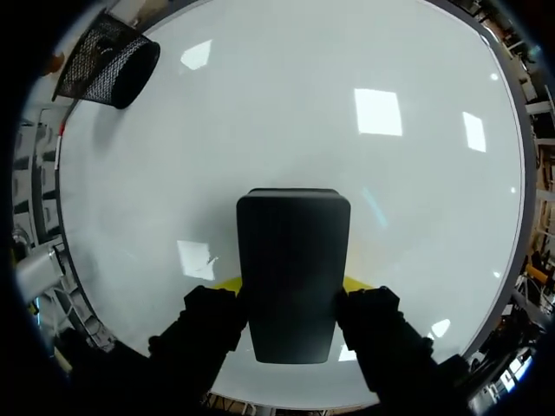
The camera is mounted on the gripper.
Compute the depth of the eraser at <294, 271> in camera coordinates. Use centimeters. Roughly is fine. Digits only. 8
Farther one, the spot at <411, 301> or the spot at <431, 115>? spot at <411, 301>
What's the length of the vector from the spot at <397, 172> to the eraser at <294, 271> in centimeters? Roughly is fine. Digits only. 8
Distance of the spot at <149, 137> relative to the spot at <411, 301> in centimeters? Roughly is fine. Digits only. 25
